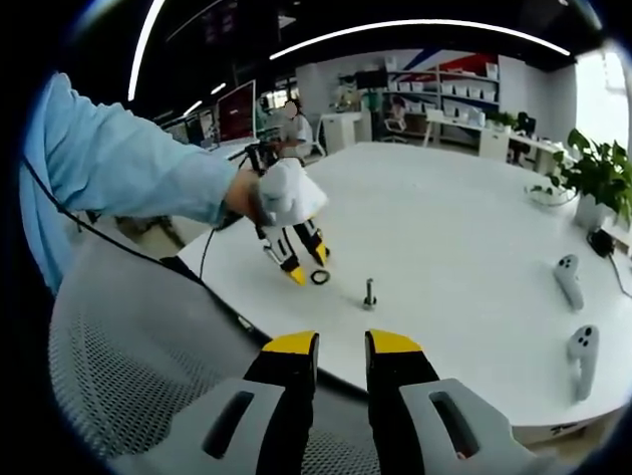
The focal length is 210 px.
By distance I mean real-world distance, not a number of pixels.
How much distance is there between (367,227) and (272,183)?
30.9cm

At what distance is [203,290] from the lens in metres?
0.391

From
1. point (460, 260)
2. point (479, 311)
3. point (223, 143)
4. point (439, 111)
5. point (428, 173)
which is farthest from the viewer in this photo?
point (439, 111)

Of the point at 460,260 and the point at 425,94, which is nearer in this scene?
the point at 460,260

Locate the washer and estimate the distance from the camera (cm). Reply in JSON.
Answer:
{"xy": [320, 277], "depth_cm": 37.7}

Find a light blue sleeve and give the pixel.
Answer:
(116, 163)

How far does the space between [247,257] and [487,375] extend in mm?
497

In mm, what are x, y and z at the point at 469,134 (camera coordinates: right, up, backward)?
(3463, 2409, -3512)

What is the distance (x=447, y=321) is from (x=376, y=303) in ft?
0.379

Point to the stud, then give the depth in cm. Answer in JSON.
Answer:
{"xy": [369, 293], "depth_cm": 28.5}

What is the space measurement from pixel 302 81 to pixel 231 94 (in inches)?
223.17

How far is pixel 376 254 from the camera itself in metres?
0.399

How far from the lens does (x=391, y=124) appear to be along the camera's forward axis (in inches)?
166.22

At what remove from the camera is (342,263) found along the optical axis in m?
0.397

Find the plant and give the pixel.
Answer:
(598, 178)

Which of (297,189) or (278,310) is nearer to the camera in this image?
(297,189)

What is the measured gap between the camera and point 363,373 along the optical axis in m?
0.223

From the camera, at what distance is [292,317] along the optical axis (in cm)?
31.7

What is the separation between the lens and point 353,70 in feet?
14.846

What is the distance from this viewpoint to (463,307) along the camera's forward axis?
0.849 feet

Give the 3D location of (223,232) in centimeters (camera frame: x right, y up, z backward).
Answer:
(-27.2, 1.5, -58.4)
